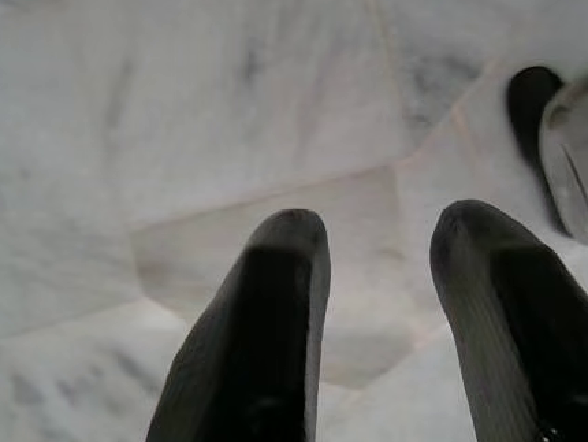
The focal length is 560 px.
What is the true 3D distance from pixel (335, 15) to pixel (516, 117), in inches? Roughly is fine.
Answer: 10 in
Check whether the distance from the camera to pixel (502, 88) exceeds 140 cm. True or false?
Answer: False
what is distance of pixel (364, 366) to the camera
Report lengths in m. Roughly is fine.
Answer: 0.70 m
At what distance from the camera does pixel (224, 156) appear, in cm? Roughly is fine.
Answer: 70 cm
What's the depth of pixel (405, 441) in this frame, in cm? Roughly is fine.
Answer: 71 cm
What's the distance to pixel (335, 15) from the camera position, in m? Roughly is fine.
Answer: 0.64 m
